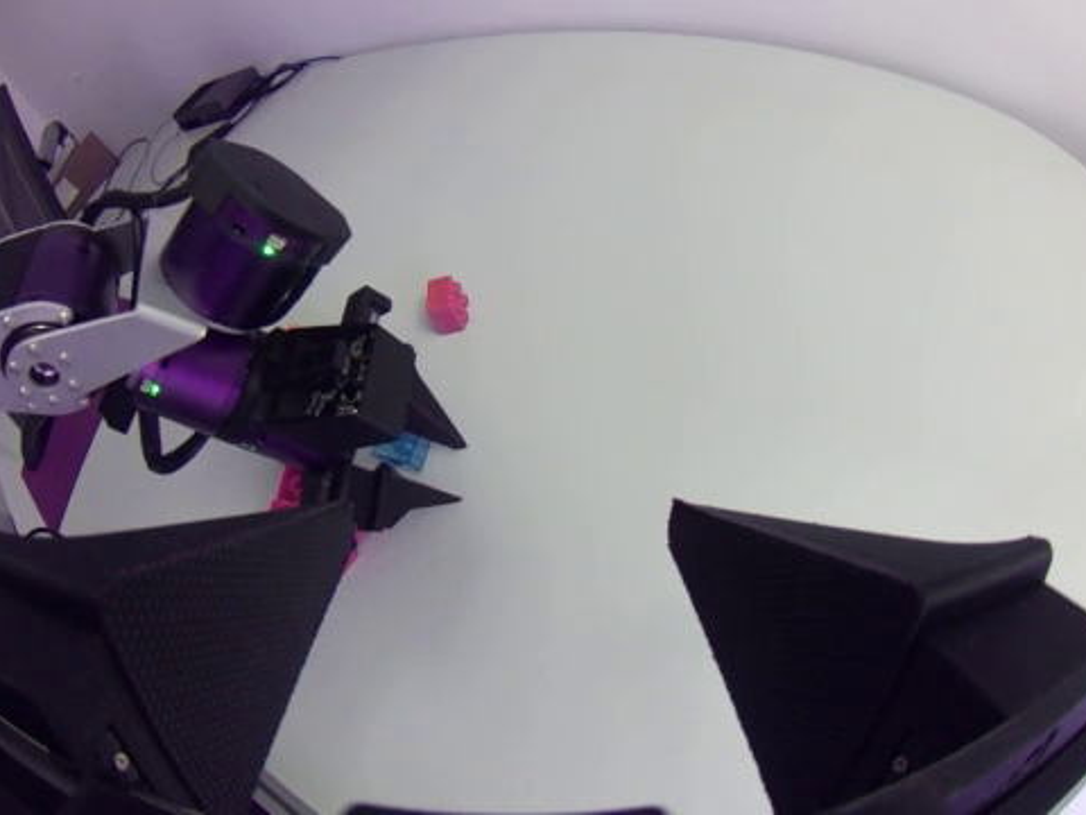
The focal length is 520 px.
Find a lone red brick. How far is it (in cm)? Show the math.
Position in the image: (444, 304)
Endpoints: (445, 277), (445, 333)
Span in the image = 333 - 277 = 56 px
Real span ≈ 4.3 cm
Depth = focal length * real span / span in the image = 520 * 4.3 / 56 = 39.9 cm
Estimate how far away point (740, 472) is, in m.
0.289
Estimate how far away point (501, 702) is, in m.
0.263
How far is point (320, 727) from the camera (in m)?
0.278
